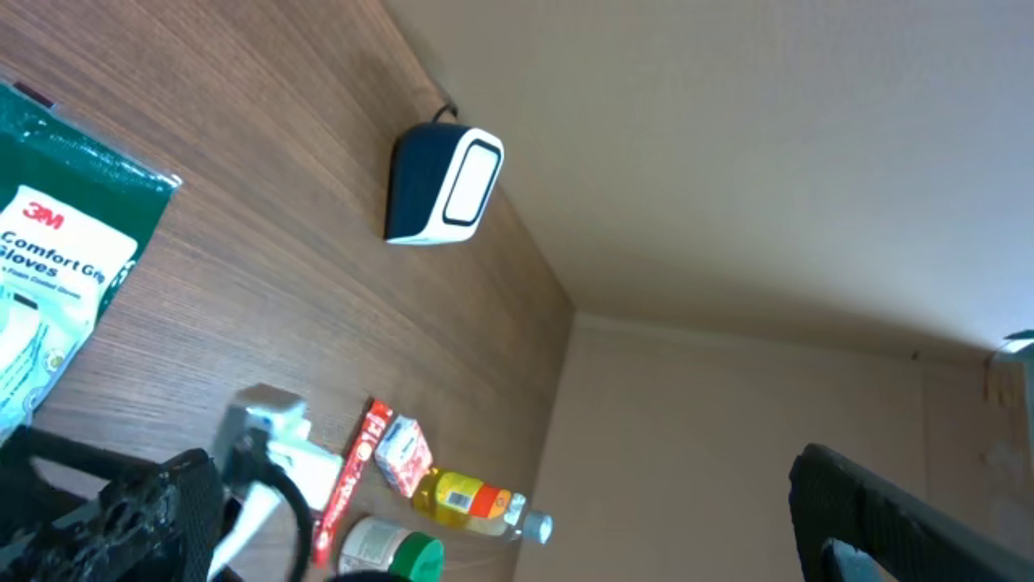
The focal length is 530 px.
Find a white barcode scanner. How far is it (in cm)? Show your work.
Location: (446, 156)
Edges: (439, 243), (451, 124)
Size in pixels = √((451 − 439)² + (243 − 124)²) = 120 px
True size ≈ 11.0 cm
Distance = focal length × true size / size in pixels = 530 × 11.0 / 120 = 48.6 cm
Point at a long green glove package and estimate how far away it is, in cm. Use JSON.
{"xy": [84, 201], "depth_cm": 26.4}
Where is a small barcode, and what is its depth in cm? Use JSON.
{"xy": [458, 500], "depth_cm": 60.7}
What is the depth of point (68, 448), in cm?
23.3
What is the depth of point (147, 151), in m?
0.303
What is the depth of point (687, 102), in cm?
48.6
